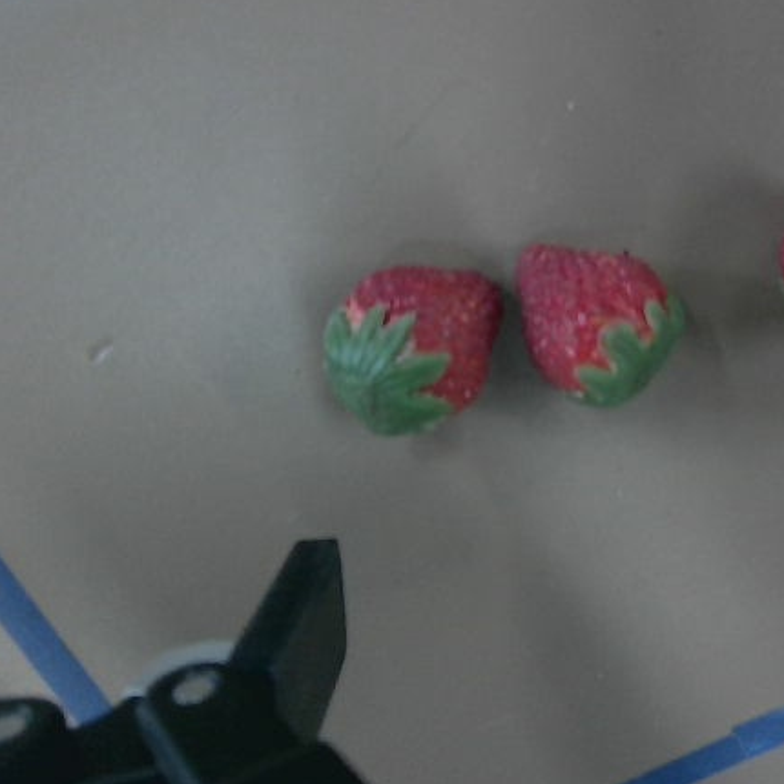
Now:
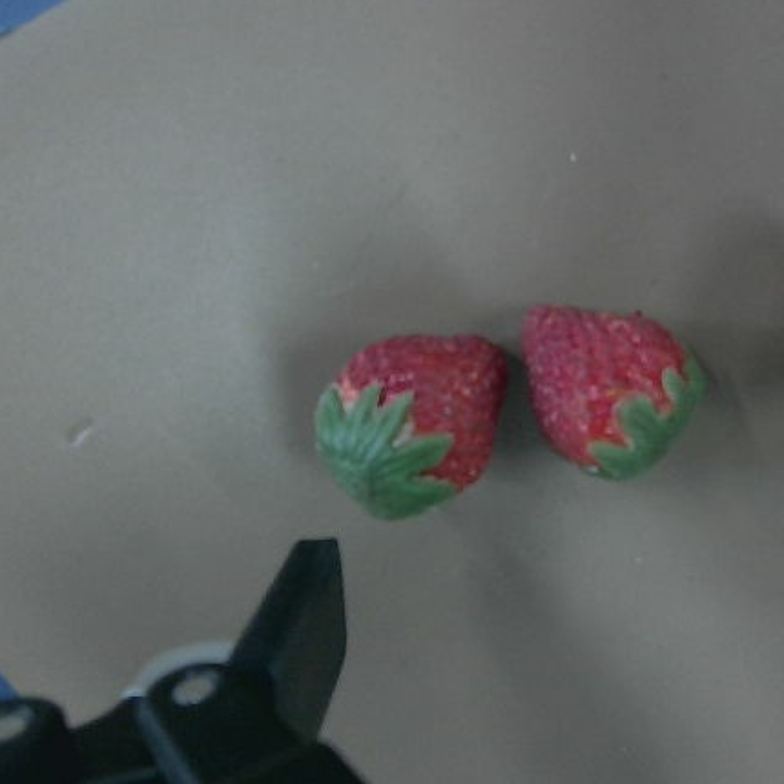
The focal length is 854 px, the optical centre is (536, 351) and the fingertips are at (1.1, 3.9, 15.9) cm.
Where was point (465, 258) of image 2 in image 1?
[467, 197]
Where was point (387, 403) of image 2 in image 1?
[391, 323]
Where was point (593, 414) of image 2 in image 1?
[580, 340]
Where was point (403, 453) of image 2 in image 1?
[405, 369]
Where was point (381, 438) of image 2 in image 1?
[385, 354]
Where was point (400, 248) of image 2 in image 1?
[406, 186]
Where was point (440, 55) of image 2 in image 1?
[450, 5]
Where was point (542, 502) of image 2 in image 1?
[531, 430]
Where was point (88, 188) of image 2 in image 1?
[118, 117]
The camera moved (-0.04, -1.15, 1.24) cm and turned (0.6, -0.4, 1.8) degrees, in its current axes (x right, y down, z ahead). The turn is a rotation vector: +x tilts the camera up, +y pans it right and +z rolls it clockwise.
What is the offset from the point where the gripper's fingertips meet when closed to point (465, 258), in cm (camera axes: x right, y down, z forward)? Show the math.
In image 1: (467, 197)
Lens distortion: small
Corrected for the turn = (467, 197) rotated by (-0.6, 0.4, -1.8) degrees = (468, 208)
Parallax in y = 208 - 258 = -50 px
Pixels from centre = 208 - 351 = -143 px
Depth = (focal length * move down - pixels from centre * move ahead) / parallax = (854 * (-1.15) - (-143) * 1.24) / (-50) = (-982.1 - (-177.32)) / (-50) = -804.78 / (-50) = 16.1 cm
Right of the camera = (x - centre x) * depth / focal length = (465 - 536) * 16.1 / 854 = -1.3 cm
Down from the camera = (y - centre y) * depth / focal length = (258 - 351) * 16.1 / 854 = -1.8 cm
Offset = (right, down, depth) - fingertips = (-1.3, -1.8, 16.1) - (1.1, 3.9, 15.9) = (-2.4, -5.7, 0.2) cm
Would closing now pinch that exact spot? no
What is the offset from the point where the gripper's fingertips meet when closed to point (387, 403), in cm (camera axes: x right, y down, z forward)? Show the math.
In image 1: (391, 323)
Lens distortion: small
Corrected for the turn = (391, 323) rotated by (-0.6, 0.4, -1.8) degrees = (396, 336)
Parallax in y = 336 - 403 = -67 px
Pixels from centre = 336 - 351 = -15 px
Depth = (focal length * move down - pixels from centre * move ahead) / parallax = (854 * (-1.15) - (-15) * 1.24) / (-67) = (-982.1 - (-18.6)) / (-67) = -963.5 / (-67) = 14.4 cm
Right of the camera = (x - centre x) * depth / focal length = (387 - 536) * 14.4 / 854 = -2.5 cm
Down from the camera = (y - centre y) * depth / focal length = (403 - 351) * 14.4 / 854 = 0.9 cm
Offset = (right, down, depth) - fingertips = (-2.5, 0.9, 14.4) - (1.1, 3.9, 15.9) = (-3.6, -3.0, -1.5) cm
Would closing now pinch that exact spot? no
